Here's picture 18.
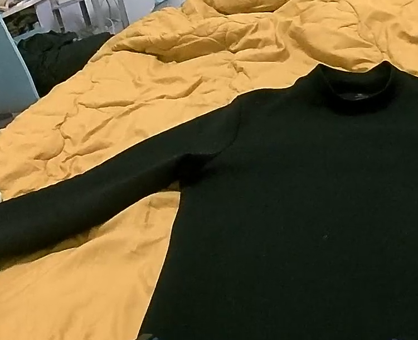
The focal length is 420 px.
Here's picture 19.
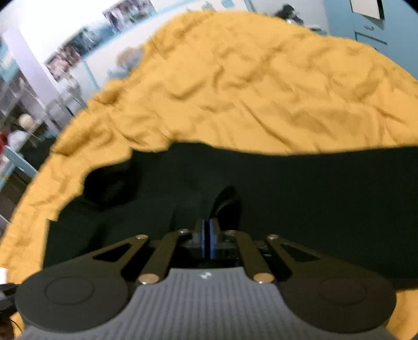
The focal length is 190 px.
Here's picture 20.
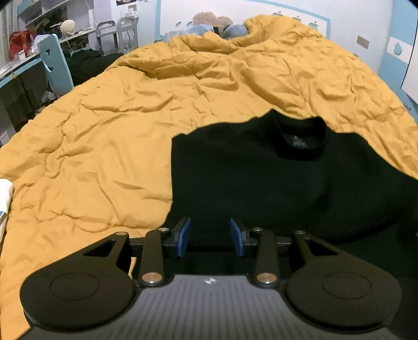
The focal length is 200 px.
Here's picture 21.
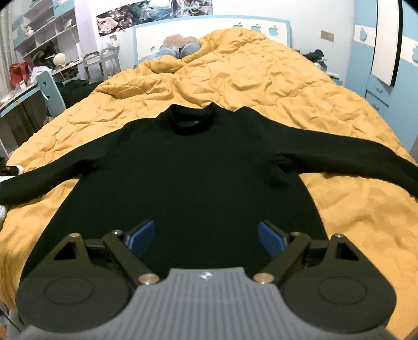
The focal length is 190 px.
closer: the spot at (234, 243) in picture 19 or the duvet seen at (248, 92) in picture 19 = The spot at (234, 243) in picture 19.
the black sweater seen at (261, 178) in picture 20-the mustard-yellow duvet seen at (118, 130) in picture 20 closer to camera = The black sweater.
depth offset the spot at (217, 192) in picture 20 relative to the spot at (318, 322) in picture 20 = 24 cm.
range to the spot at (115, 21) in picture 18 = 207 cm.
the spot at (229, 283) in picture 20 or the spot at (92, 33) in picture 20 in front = The spot at (229, 283) in picture 20.
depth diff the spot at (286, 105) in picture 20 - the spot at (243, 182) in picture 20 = 20 cm.
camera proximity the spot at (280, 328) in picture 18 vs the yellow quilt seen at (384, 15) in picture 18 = The spot at (280, 328) in picture 18.
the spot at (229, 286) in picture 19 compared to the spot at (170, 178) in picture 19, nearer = The spot at (229, 286) in picture 19.
